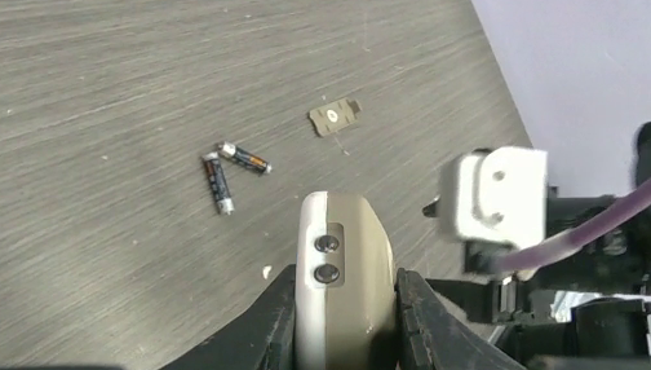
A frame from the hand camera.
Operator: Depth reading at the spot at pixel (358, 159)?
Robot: 50.2 cm.
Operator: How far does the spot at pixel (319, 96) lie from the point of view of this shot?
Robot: It's roughly 48.9 cm from the lens.
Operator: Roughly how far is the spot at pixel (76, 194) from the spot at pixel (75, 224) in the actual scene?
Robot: The distance is about 1.7 cm.
